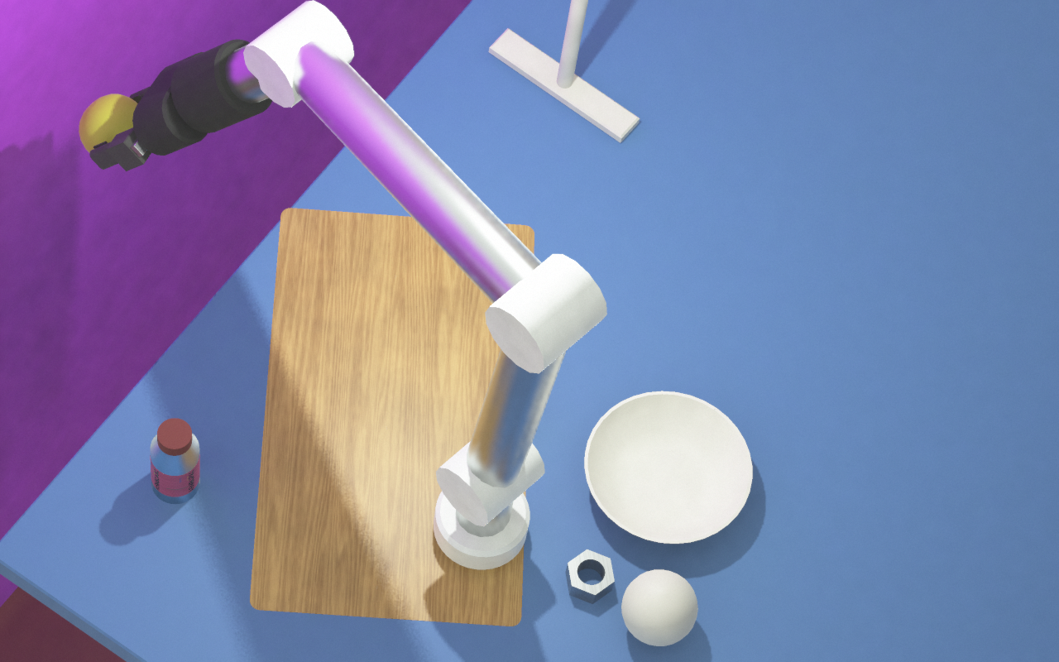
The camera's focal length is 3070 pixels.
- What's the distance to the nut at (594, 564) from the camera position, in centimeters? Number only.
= 272
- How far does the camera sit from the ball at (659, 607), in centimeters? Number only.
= 265
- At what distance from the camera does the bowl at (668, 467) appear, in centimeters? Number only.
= 278
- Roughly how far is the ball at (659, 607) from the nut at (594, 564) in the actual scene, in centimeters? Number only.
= 10
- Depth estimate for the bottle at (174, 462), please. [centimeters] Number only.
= 265
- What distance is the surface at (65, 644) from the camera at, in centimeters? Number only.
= 366
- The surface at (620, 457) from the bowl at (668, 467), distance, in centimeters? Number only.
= 4
